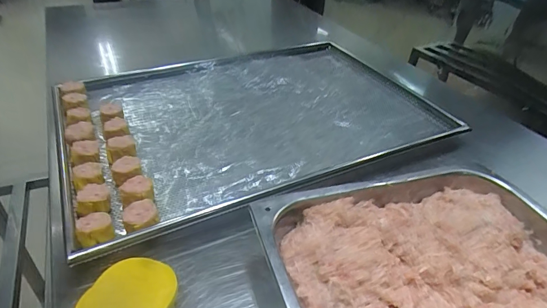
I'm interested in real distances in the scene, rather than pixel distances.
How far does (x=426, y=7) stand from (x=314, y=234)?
58.98 inches

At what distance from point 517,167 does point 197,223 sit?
524 millimetres

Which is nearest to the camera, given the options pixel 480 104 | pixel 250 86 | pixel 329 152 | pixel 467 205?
pixel 467 205

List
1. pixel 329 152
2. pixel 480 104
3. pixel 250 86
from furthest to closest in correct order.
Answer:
pixel 480 104 → pixel 250 86 → pixel 329 152

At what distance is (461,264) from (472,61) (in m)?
1.535

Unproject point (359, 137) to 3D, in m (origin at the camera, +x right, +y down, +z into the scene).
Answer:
(0.146, -0.028, 0.609)

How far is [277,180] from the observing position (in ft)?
1.638

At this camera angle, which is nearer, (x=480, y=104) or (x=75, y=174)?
(x=75, y=174)

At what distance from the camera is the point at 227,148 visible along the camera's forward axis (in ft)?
1.870

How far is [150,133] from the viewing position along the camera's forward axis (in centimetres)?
59.5

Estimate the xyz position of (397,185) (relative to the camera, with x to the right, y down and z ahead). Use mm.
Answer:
(151, 38, 434)

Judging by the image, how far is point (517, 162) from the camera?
0.603m

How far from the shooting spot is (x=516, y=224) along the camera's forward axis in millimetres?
404

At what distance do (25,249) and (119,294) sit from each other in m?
0.905

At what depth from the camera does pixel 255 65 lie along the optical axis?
0.788m

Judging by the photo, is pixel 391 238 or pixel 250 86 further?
pixel 250 86

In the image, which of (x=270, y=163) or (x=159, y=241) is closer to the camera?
(x=159, y=241)

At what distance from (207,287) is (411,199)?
0.265 meters

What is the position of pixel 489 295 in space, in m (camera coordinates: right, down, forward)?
(0.204, 0.134, 0.338)

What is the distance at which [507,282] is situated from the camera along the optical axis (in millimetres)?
351

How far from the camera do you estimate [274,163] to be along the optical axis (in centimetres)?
52.3

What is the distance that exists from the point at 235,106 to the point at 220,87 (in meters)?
0.076

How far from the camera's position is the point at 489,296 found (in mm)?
338
